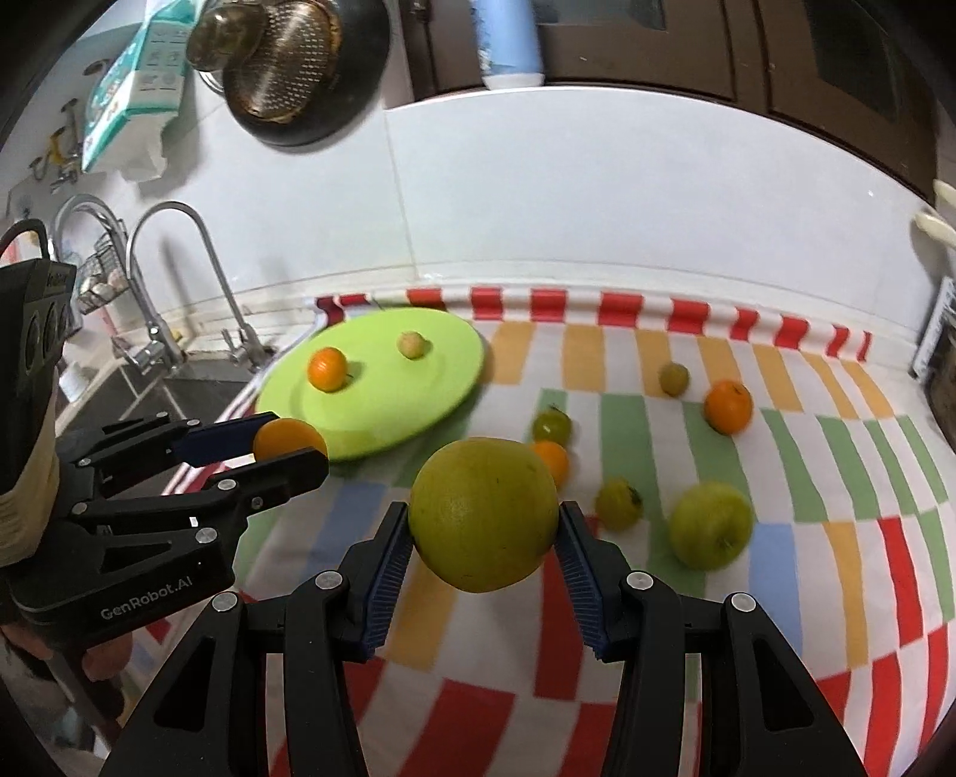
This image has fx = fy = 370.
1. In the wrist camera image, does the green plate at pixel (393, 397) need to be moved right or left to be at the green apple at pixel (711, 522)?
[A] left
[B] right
B
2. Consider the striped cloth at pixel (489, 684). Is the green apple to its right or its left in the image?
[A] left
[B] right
B
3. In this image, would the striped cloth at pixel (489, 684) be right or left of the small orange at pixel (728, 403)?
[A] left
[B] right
A
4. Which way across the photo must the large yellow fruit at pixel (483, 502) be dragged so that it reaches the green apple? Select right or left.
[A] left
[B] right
B
